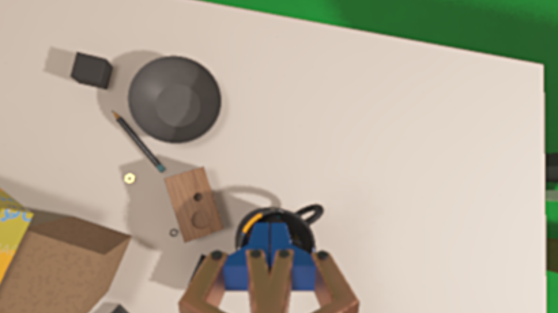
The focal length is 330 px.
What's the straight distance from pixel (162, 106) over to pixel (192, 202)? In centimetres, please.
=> 14
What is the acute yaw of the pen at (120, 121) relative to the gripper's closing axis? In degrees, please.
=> 50
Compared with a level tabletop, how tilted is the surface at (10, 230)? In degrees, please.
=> 46
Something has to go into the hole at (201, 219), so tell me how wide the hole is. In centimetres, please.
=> 2
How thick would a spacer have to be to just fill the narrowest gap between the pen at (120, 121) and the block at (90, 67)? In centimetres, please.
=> 3
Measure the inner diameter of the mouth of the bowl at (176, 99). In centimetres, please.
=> 11
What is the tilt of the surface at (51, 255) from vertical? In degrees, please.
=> 90
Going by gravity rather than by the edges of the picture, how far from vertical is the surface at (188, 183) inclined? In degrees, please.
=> 90
